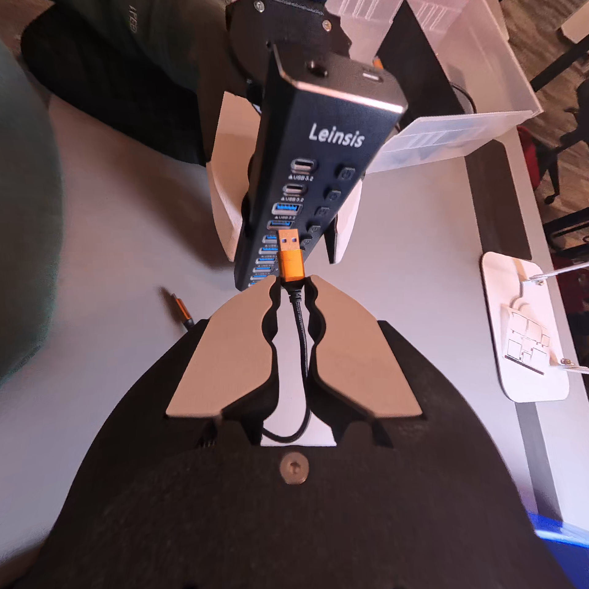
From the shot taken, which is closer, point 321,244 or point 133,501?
point 133,501

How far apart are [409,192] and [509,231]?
0.23 metres

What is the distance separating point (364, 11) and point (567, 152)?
3.64 meters

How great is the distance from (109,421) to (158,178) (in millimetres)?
243

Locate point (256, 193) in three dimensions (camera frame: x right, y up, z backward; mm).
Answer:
(-19, 49, -120)

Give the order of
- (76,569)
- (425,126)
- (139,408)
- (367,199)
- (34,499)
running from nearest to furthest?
(76,569), (139,408), (34,499), (425,126), (367,199)

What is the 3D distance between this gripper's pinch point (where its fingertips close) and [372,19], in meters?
0.43

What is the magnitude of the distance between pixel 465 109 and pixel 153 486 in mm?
666

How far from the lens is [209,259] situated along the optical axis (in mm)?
239

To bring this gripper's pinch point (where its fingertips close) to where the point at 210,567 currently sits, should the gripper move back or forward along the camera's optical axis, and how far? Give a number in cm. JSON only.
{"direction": "back", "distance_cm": 10.6}

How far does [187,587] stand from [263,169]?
121 millimetres

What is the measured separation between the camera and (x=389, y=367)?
0.248ft

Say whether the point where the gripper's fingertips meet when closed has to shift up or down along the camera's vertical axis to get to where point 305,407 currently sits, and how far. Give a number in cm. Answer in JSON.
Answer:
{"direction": "down", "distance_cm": 11.7}

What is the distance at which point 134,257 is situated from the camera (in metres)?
0.22

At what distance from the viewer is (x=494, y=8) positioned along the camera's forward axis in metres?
0.58

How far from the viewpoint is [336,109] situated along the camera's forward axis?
0.09 metres

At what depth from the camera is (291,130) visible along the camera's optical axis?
0.09 meters

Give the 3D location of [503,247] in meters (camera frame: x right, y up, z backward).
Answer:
(0.359, 0.080, -0.424)

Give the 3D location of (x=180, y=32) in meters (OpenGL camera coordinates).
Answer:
(-0.085, 0.195, -0.184)

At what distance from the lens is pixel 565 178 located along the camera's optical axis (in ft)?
7.76

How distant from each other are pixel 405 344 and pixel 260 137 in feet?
0.33

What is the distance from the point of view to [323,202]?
0.13 metres

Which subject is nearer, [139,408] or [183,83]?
[139,408]

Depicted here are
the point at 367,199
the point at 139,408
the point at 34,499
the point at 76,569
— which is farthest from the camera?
the point at 367,199

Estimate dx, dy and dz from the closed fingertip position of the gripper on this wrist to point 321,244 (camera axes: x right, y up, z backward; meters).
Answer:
(0.032, 0.051, -0.145)

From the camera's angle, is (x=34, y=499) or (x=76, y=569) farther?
(x=34, y=499)

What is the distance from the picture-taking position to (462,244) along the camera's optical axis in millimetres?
384
